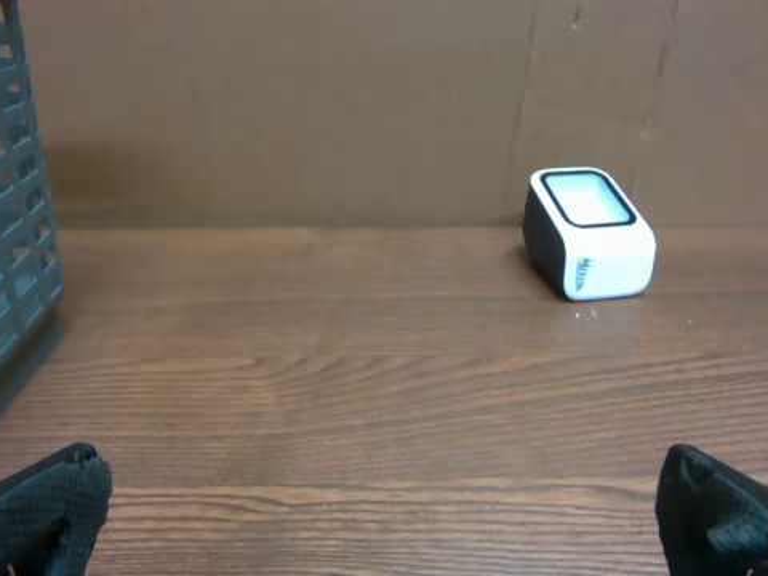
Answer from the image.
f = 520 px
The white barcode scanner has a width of 11.9 cm.
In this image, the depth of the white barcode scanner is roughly 45.7 cm.
